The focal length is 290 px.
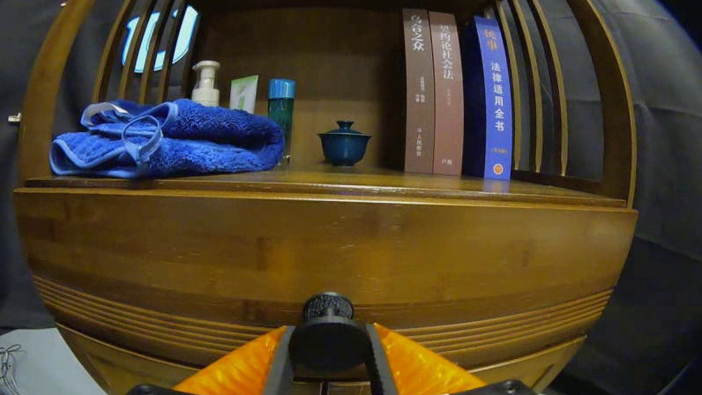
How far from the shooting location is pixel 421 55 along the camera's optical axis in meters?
0.32

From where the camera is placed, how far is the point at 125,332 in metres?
0.13

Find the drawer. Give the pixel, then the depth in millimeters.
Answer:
[324,262], 141 millimeters

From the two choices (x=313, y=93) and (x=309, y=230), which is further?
(x=313, y=93)

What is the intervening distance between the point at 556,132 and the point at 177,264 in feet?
1.28

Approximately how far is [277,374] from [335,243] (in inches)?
2.99

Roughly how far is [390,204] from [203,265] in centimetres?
10.4

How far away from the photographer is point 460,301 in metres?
0.15

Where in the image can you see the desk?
(377, 182)

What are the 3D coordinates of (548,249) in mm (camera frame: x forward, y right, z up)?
(151, 128, -35)

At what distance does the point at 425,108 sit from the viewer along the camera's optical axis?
1.090 feet

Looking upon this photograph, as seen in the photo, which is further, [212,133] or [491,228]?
[212,133]

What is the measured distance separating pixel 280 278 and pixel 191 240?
0.172ft

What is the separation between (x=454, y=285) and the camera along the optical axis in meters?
0.15

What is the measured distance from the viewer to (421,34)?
315mm

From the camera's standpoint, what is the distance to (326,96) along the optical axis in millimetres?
469

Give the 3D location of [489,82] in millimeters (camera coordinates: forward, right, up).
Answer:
(313, 178, 170)

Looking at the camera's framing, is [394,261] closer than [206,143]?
Yes

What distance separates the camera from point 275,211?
13.7 centimetres
